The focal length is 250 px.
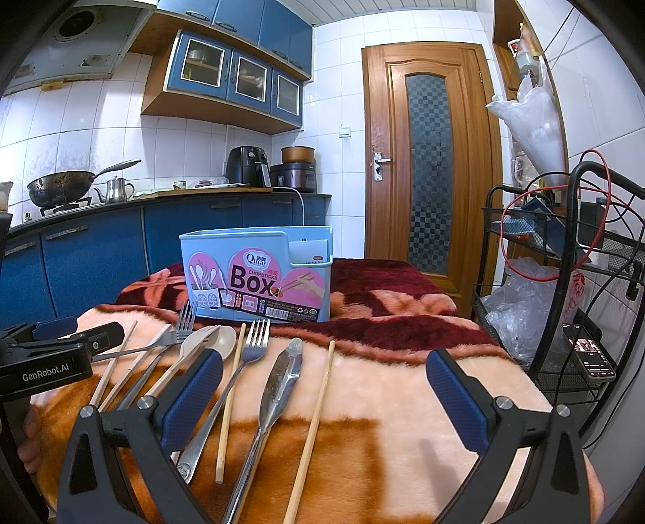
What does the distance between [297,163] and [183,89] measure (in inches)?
33.89

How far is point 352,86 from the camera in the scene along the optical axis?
4.293 feet

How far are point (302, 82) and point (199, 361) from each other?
2.054m

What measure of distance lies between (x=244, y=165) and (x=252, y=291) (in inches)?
46.58

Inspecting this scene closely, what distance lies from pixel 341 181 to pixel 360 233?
37.6 cm

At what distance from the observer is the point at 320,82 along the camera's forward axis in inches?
55.14

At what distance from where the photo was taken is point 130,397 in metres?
0.137

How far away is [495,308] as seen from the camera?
0.382 metres

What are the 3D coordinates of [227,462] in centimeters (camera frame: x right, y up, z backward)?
(-5.5, -10.5, -10.6)

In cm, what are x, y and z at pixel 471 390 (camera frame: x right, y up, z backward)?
(5.4, -4.0, -7.1)

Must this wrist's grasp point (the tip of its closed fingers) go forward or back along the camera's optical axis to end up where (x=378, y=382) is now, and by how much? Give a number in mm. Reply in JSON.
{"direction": "forward", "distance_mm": 52}

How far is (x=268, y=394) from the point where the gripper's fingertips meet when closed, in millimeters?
72

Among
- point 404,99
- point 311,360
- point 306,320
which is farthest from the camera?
point 404,99

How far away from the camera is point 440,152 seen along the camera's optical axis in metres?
1.183

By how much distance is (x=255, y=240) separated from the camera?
0.258 m

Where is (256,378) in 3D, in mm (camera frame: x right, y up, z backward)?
(-54, -79, -184)

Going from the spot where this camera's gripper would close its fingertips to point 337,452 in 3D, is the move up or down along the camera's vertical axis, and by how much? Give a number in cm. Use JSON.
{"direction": "down", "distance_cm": 6.4}

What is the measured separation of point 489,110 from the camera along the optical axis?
476 mm

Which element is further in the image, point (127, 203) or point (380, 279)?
point (127, 203)

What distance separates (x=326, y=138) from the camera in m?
1.531

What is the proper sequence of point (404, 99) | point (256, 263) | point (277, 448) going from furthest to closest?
point (404, 99) → point (256, 263) → point (277, 448)

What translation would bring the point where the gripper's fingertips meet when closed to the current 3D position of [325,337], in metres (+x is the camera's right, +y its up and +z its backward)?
(0.001, -0.022, -0.120)

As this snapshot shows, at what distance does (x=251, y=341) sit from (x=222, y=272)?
0.308 feet

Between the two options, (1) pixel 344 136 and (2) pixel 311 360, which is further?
(1) pixel 344 136

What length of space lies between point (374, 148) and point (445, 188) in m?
0.484

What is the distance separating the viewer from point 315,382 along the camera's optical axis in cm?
18.3

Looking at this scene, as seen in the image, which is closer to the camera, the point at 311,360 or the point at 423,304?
the point at 311,360
